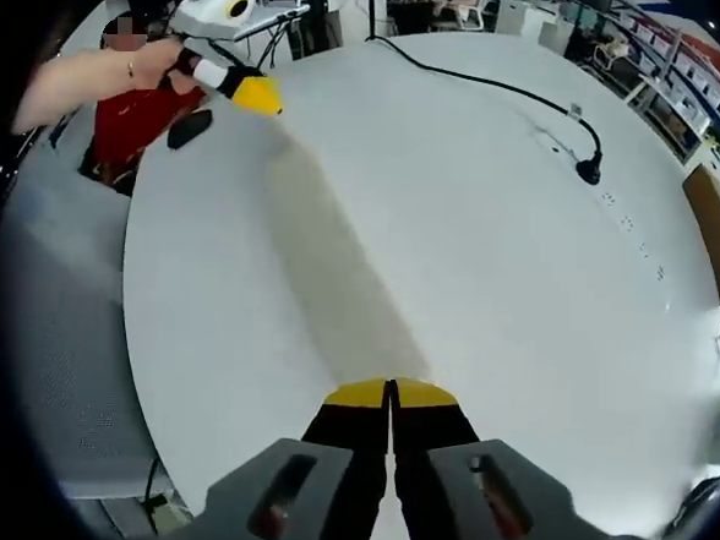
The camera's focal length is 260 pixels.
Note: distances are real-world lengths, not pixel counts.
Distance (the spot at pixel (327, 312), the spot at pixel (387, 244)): 0.07 m
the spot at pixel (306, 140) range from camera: 0.28 m
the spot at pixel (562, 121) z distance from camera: 0.27 m
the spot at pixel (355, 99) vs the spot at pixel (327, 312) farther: the spot at pixel (355, 99)
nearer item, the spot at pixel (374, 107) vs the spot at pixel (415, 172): the spot at pixel (415, 172)
